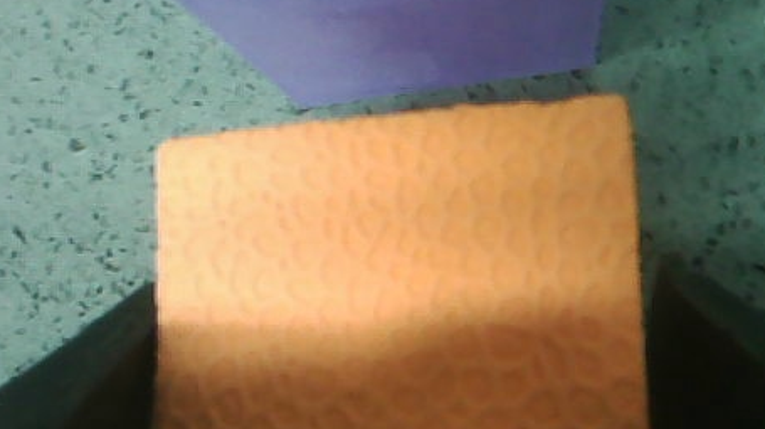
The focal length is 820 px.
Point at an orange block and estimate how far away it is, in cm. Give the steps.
Location: (400, 382)
Edges: (160, 338), (641, 338)
Apparent size = 641 - 160 = 481 px
Real size ≈ 5.3 cm
Depth = focal length * real size / apparent size = 820 * 5.3 / 481 = 9.0 cm
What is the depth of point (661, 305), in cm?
11.1
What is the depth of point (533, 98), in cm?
16.1
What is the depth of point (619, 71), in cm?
15.9
